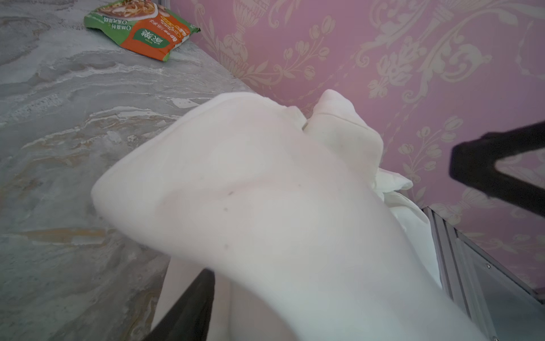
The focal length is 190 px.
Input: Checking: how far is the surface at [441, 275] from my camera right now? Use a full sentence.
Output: The camera is separated from the surface at [441, 275] by 31.0 cm.
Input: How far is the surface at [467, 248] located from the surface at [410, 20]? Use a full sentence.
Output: The 3D distance between the surface at [467, 248] and the surface at [410, 20] comes to 41.5 cm.
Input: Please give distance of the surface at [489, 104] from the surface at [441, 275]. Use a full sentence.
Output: Measured point to point, the surface at [489, 104] and the surface at [441, 275] are 26.0 cm apart.
